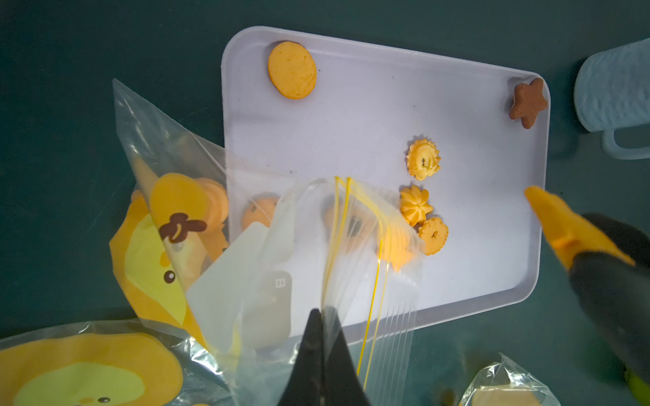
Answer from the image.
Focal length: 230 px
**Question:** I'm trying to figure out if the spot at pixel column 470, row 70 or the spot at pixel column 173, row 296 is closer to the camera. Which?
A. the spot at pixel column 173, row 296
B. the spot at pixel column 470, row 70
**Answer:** A

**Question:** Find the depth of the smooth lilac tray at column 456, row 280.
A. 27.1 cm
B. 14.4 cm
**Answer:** A

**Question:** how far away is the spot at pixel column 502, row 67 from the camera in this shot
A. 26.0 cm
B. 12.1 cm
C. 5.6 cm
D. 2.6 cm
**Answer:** A

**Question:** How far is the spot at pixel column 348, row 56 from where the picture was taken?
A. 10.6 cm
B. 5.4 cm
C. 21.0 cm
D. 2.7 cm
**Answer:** C

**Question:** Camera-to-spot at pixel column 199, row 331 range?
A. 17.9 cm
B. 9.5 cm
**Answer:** A

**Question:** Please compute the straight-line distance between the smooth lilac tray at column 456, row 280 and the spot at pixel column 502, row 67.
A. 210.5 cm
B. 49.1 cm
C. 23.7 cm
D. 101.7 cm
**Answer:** C

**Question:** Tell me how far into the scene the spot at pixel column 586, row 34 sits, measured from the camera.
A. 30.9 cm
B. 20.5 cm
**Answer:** A

